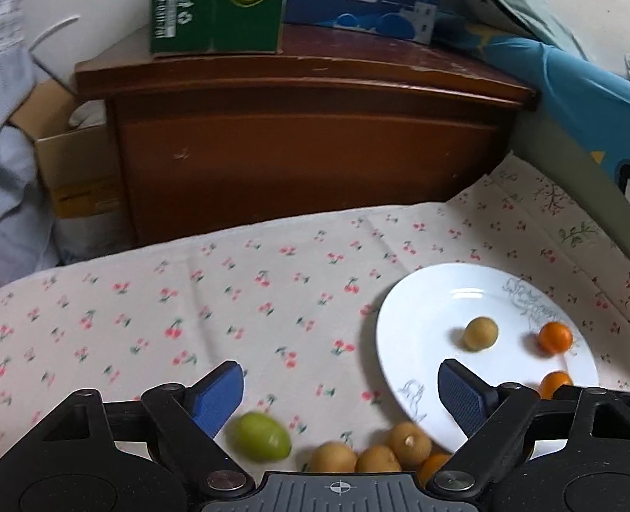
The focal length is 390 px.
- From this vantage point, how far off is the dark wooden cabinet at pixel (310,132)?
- 15.0 inches
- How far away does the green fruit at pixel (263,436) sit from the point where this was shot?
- 8.2 inches
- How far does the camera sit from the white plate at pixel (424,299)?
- 12.8 inches
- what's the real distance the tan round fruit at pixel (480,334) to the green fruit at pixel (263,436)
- 7.2 inches
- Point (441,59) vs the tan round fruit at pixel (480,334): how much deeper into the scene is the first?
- 5.0 inches
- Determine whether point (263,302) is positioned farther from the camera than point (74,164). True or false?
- false
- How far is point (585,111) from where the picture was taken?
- 12.7 inches
